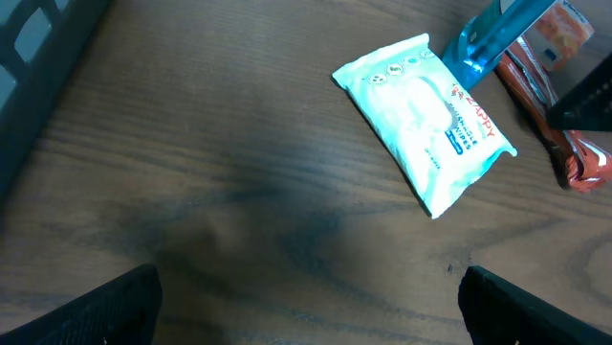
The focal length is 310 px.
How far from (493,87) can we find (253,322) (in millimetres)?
282

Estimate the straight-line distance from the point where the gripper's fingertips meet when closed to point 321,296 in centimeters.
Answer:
9.4

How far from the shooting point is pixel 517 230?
0.753 ft

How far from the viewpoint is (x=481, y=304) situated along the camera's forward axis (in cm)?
8.4

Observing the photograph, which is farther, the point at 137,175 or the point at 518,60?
the point at 518,60

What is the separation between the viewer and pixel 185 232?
17.8 centimetres

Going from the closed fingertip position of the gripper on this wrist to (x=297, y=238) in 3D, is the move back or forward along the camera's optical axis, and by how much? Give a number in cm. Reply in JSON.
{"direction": "forward", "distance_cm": 9.6}

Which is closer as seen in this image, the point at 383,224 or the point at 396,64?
the point at 383,224

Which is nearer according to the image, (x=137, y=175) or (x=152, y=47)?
(x=137, y=175)

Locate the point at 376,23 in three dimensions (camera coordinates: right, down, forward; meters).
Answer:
(0.062, -0.137, 0.283)

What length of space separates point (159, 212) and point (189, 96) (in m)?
0.08

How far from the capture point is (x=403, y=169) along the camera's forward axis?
0.22 m

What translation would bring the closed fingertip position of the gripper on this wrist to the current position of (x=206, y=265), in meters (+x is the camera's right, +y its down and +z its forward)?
(-0.057, 0.018, 0.078)

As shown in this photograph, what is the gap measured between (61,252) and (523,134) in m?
0.34

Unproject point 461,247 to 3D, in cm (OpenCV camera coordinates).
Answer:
(10.6, 5.1, 21.3)

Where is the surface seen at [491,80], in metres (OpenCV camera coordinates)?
(0.171, -0.086, 0.288)

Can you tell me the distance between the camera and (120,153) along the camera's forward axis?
0.19 metres

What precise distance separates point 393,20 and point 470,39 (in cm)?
7.4

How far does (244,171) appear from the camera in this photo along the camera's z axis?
20.0 cm

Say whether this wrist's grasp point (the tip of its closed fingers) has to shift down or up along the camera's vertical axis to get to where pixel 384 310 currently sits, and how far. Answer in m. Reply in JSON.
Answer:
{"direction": "down", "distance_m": 0.048}

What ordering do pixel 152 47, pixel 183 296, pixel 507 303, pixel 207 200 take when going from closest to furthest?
pixel 507 303 < pixel 183 296 < pixel 207 200 < pixel 152 47

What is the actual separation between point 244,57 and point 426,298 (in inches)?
8.29

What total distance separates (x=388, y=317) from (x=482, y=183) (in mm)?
129

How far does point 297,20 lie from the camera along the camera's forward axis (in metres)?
0.26

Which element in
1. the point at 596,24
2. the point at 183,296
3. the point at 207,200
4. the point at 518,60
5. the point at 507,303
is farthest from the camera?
the point at 596,24

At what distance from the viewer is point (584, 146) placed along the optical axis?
255mm

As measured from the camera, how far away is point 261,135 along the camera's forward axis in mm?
212
